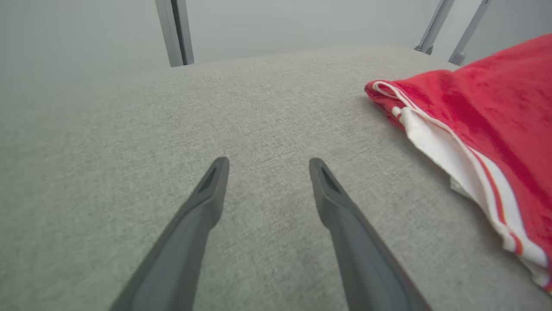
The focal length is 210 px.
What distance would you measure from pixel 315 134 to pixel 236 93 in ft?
0.303

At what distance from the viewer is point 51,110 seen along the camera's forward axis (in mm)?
175

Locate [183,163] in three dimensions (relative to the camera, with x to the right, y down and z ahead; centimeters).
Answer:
(-6.0, 0.9, 13.6)

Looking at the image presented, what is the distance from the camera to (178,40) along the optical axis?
0.505 metres

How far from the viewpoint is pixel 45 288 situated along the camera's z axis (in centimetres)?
8.2

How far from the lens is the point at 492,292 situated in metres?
0.098

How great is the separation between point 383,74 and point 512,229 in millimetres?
220

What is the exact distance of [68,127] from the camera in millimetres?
157

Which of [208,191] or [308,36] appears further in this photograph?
[308,36]

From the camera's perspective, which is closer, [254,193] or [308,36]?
[254,193]

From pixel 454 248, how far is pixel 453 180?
49 mm

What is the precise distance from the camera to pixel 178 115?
0.175 metres

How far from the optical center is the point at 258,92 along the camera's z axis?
8.37 inches

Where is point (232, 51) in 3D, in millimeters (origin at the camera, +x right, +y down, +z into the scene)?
(-121, -273, 589)

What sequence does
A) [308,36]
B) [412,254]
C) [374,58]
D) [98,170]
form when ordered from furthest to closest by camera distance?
1. [308,36]
2. [374,58]
3. [98,170]
4. [412,254]

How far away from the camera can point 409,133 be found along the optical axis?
15.9cm
